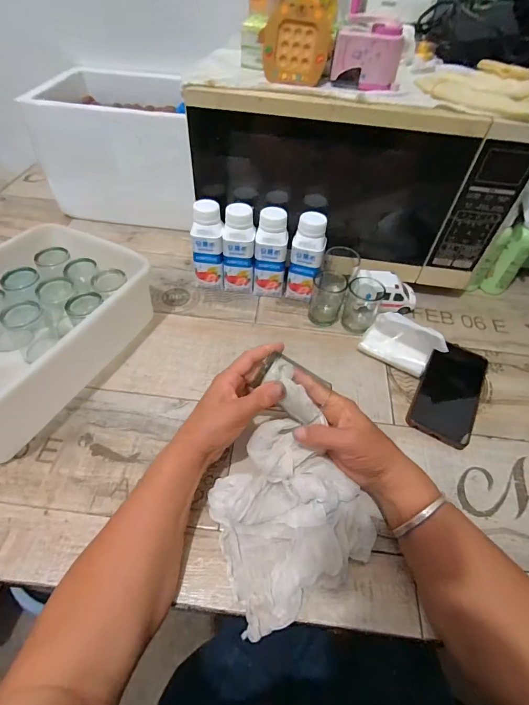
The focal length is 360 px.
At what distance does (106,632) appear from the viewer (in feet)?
0.870

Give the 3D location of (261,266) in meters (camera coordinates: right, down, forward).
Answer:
(-0.005, -0.134, 0.558)

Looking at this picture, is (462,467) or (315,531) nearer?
(315,531)

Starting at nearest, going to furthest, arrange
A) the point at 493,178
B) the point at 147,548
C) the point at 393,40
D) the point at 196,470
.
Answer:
the point at 147,548
the point at 196,470
the point at 393,40
the point at 493,178

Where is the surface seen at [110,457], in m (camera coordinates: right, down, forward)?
(-0.179, 0.122, 0.414)

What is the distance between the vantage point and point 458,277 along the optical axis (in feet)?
1.932

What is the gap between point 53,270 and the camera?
0.535m

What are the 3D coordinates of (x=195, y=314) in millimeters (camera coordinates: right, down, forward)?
(-110, -62, 571)

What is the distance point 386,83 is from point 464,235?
233 millimetres

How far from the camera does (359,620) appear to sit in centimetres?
32.7

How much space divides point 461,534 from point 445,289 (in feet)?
1.439

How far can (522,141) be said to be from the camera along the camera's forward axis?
429mm

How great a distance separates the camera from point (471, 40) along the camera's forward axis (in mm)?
516

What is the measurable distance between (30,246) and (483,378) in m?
0.680

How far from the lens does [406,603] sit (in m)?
0.337

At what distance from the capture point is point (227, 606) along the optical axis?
1.074ft

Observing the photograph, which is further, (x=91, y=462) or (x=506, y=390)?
(x=506, y=390)

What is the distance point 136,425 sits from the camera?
442 millimetres

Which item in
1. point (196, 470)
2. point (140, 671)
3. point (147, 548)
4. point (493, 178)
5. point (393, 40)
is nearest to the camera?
point (147, 548)

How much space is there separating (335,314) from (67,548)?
0.456m

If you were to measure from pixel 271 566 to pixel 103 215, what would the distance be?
69.6 cm

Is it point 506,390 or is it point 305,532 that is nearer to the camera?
point 305,532

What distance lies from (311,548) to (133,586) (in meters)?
0.158
